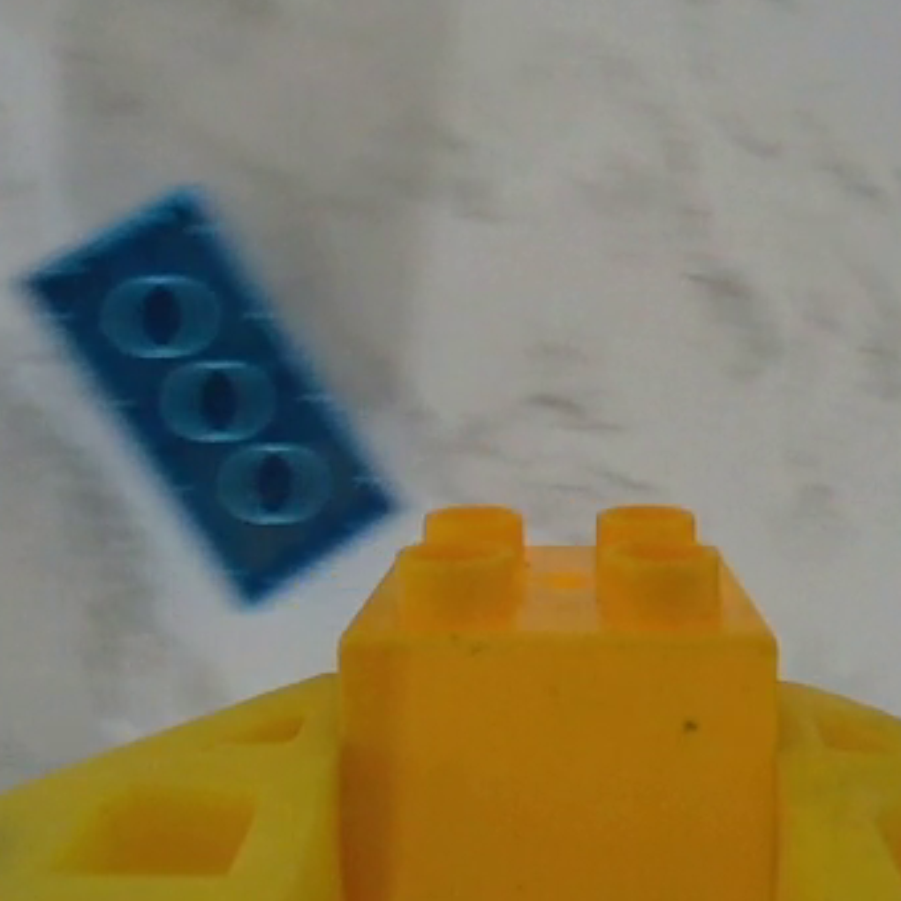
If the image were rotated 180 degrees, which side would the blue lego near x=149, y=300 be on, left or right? right
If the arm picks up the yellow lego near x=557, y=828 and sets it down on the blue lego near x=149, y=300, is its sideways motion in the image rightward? no
